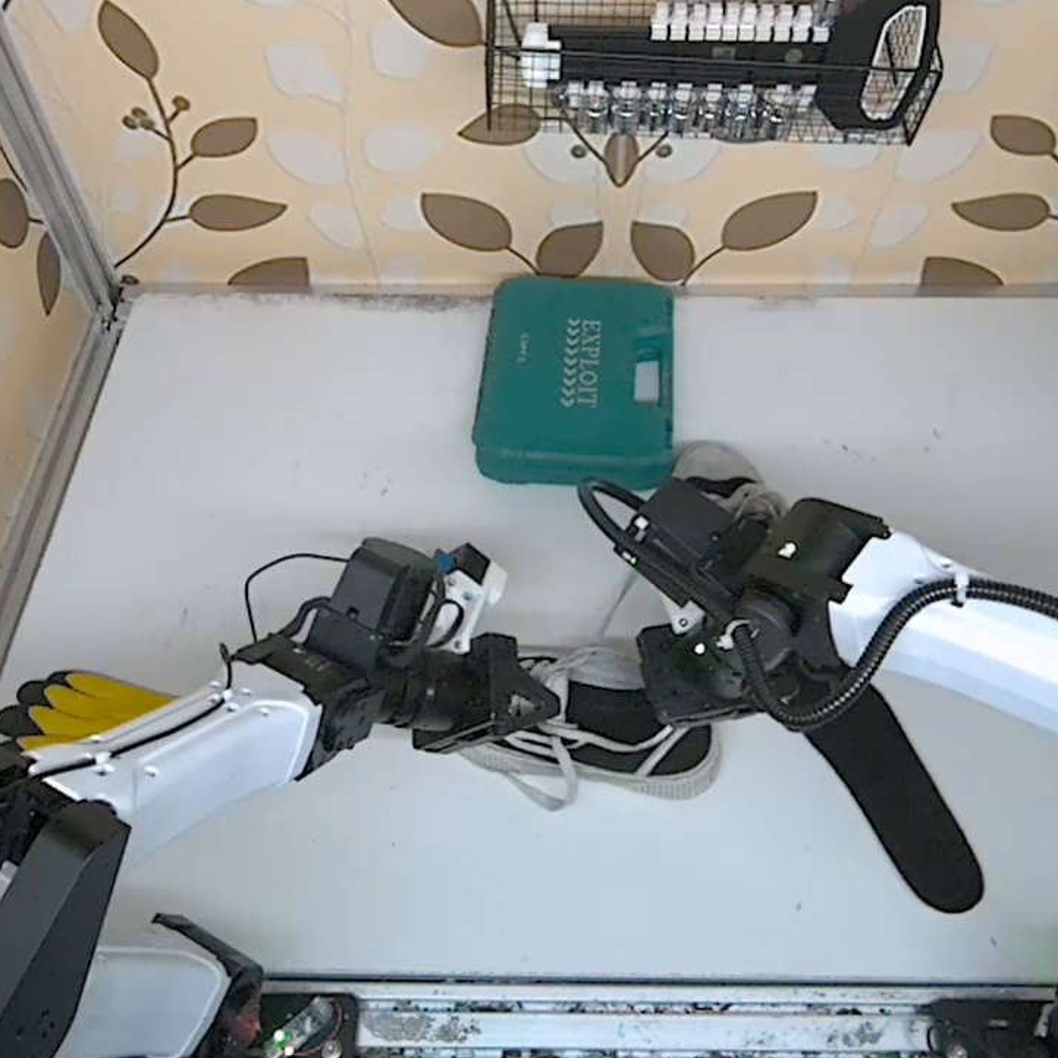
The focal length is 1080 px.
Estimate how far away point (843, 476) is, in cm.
107.8
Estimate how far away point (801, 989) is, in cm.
78.7
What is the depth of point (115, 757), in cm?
50.7
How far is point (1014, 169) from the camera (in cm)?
114.1
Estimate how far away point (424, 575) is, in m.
0.726
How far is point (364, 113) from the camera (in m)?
1.076
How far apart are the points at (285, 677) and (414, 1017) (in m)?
0.313
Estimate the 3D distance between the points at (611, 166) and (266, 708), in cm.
71.9
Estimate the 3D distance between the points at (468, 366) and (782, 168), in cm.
39.3
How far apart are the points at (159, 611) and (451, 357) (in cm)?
38.7
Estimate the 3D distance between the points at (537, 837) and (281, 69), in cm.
73.9
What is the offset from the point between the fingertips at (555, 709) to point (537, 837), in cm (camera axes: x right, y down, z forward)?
-1.4, 10.6, 1.3
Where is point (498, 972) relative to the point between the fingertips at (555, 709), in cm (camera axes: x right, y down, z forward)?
-4.2, 17.8, -5.3
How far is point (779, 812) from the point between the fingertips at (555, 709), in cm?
20.0
